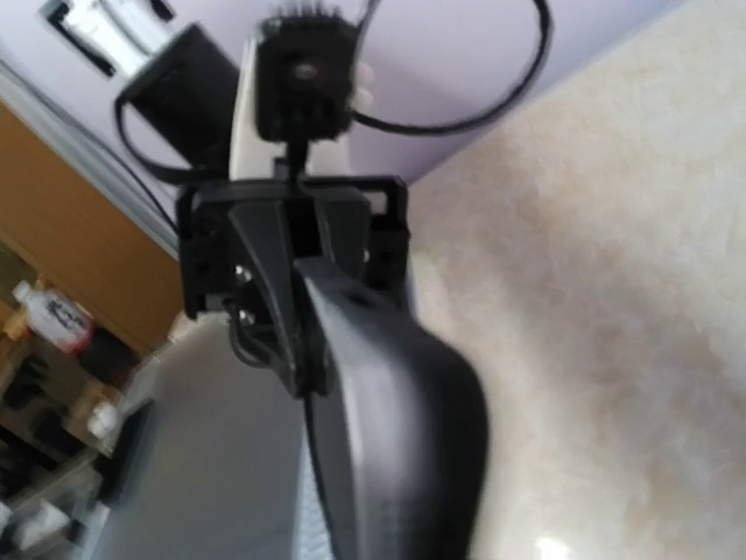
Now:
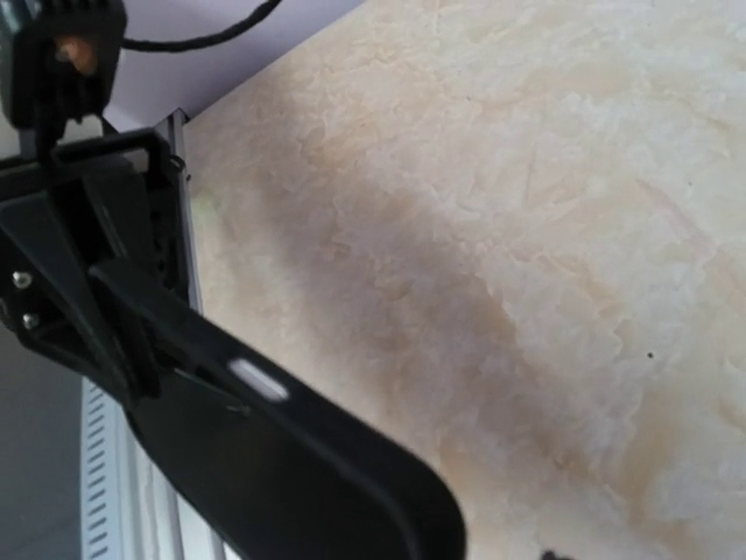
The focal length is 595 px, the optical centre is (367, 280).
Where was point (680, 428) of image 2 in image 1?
out of view
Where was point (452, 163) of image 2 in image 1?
[660, 217]
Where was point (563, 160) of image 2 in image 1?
out of view
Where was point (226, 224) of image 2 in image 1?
[446, 276]
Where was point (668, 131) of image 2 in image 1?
out of view
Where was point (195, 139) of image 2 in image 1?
[414, 202]
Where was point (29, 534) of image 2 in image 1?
[242, 541]
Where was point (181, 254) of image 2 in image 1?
[403, 302]
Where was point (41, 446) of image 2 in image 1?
[260, 465]
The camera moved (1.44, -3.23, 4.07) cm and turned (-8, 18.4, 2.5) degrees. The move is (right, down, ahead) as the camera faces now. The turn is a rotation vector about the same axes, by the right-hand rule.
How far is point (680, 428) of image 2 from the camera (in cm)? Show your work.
Match in image 1: out of view, so can't triangulate
Estimated depth ≈ 24.0 cm
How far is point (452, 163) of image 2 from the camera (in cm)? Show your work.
Match in image 1: (660, 217)
Lens distortion: too large to triangulate
Estimated depth ≈ 40.3 cm
